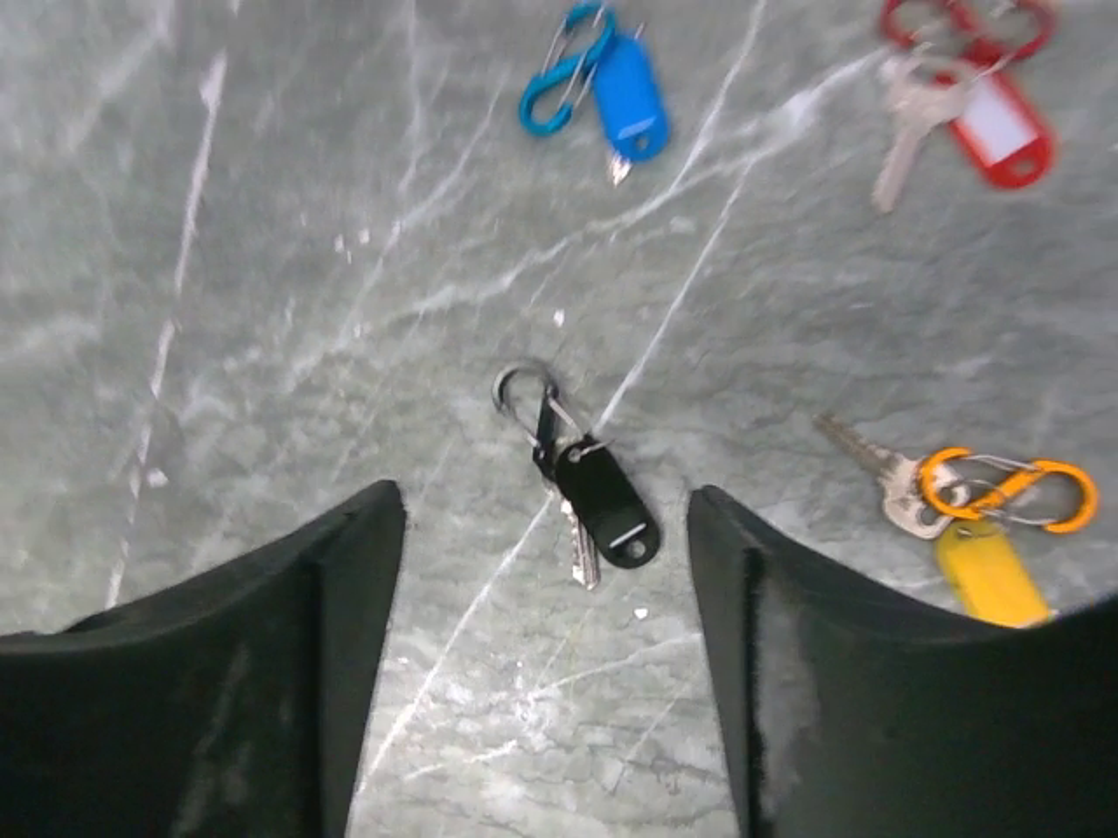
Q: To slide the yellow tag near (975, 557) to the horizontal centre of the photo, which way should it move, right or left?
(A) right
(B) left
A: B
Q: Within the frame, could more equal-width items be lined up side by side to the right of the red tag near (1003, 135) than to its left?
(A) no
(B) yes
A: A
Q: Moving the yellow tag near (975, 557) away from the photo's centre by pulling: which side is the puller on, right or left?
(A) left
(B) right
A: B
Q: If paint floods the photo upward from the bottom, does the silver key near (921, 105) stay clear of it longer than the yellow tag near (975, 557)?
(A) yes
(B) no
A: A
